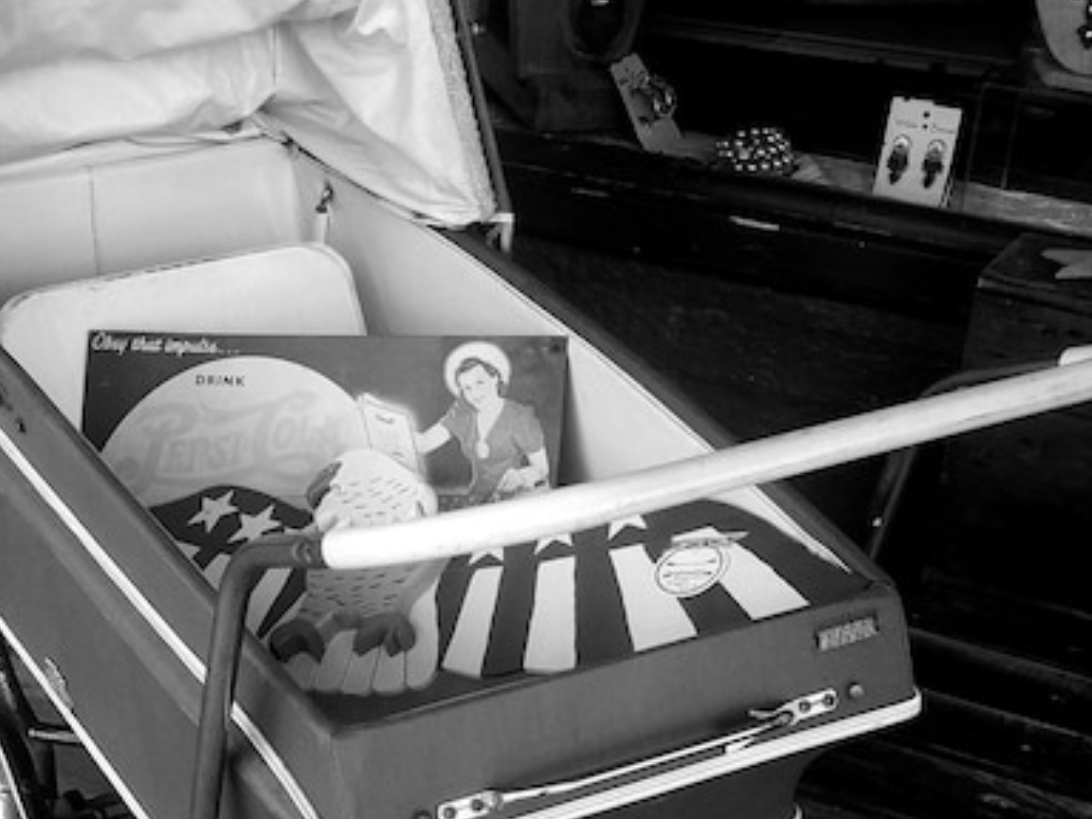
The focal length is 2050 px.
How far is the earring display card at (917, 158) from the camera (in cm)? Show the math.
Endpoints: (928, 100), (908, 203)
Actual size ~ 16.1 cm
Size in pixels = sqrt((928 - 908)**2 + (203 - 100)**2) = 105 px
Distance = focal length * actual size / size in pixels = 2050 * 16.1 / 105 = 314.3 cm
